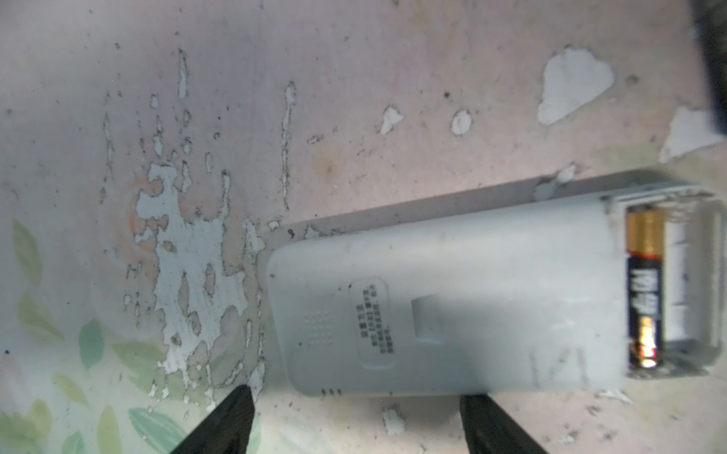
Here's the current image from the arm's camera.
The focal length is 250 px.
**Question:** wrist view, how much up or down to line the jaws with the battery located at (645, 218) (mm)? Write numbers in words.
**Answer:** Sixty-four millimetres up.

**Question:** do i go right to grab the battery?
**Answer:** Yes.

